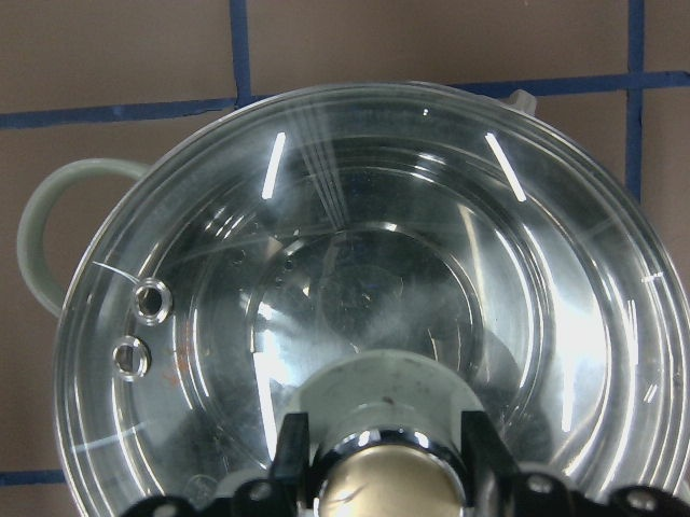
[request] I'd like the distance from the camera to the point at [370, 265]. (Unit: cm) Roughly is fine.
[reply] 23
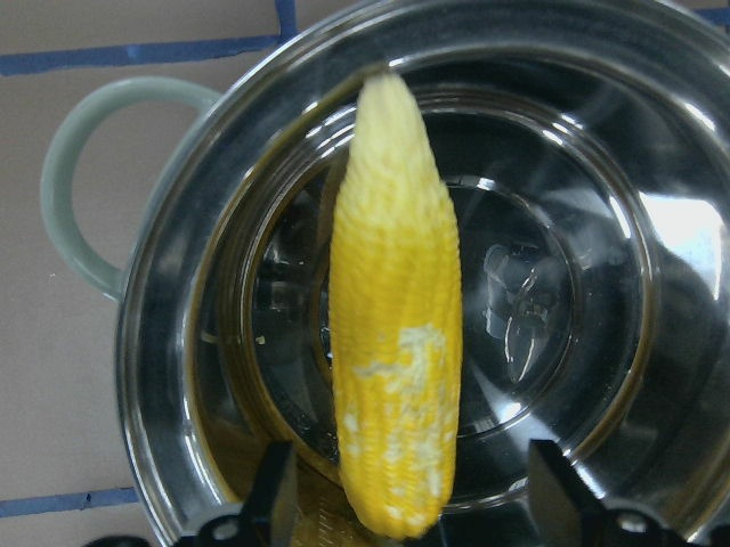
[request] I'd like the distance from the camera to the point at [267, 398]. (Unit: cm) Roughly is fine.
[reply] 24
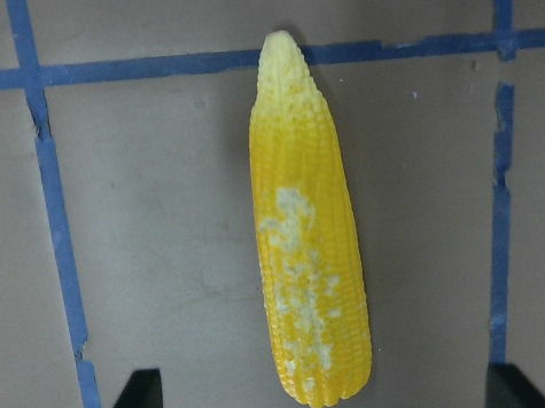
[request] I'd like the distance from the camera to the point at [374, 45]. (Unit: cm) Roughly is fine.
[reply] 26
